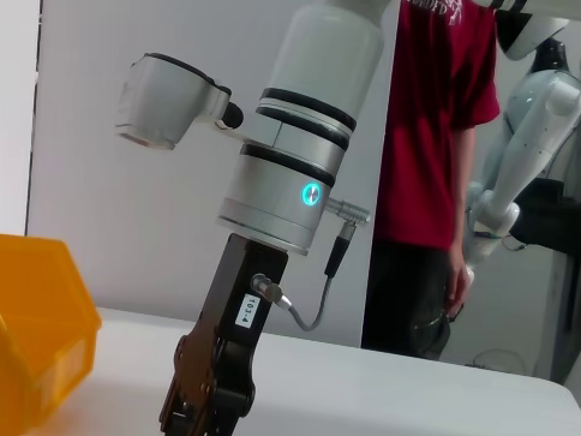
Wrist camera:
Say the depth of the point at (226, 172).
(1) 121.5 cm (2) 83.2 cm (3) 56.9 cm (4) 177.5 cm
2
i need the depth for the point at (150, 278)
(1) 44.1 cm (2) 85.4 cm
2
So how far away from us is the point at (511, 281) in this picture?
(1) 225.7 cm (2) 336.4 cm
1
Let me know the depth of the point at (45, 84).
(1) 38.4 cm (2) 83.9 cm (3) 17.6 cm
2
What's the as-the-crow-flies distance from the point at (219, 400) to the point at (547, 309)?
(1) 1262.0 cm (2) 196.7 cm (3) 679.1 cm (4) 365.5 cm
2
Tell me how far into the scene the point at (175, 169) sits, measured from the camera.
(1) 83.6 cm (2) 131.3 cm
1
Assess if the point at (219, 400) is at a larger distance from the camera than the point at (547, 309).
(1) No (2) Yes
1
Work out how far the point at (45, 84) is from the point at (511, 281).
(1) 582.6 cm (2) 318.8 cm (3) 174.4 cm
3
